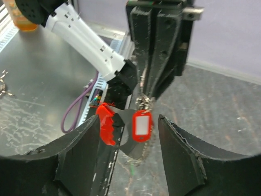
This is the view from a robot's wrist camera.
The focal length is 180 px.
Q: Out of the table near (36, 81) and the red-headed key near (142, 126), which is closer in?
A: the red-headed key
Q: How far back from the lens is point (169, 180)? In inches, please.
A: That's 4.3 in.
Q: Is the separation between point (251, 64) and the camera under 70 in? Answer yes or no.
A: Yes.
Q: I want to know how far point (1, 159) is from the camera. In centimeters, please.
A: Roughly 4.1 cm.
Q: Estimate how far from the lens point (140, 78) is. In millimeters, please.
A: 205 mm.
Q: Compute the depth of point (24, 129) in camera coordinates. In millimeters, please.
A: Approximately 479 mm.
